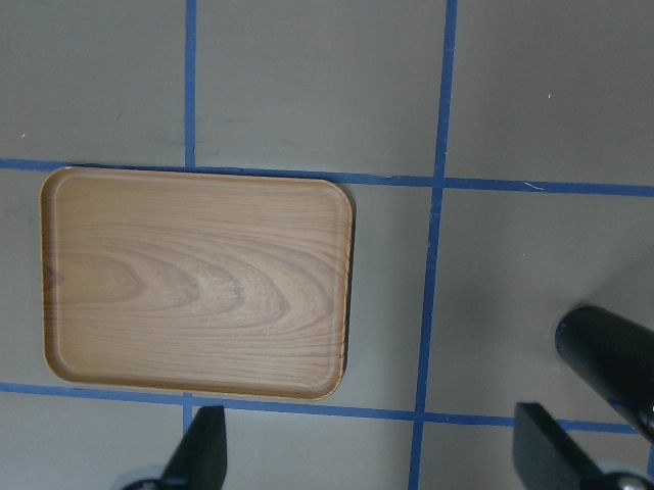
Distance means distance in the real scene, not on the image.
Point (228, 247) lies at a distance from point (380, 260) of about 15.3 cm.
Point (228, 247) sits 47.7 cm from the camera.
The distance between the camera and point (516, 375) comes out to 48.1 cm.
The z-distance from the camera to point (433, 138) is 45.4 cm.
Point (380, 260) lies at roughly 47.2 cm from the camera.
Relative to the camera, point (26, 52) sits at a depth of 46.3 cm.
A straight line from point (433, 138) to point (26, 52) would be 40.7 cm long.
The z-distance from the camera to point (406, 19) is 44.1 cm.
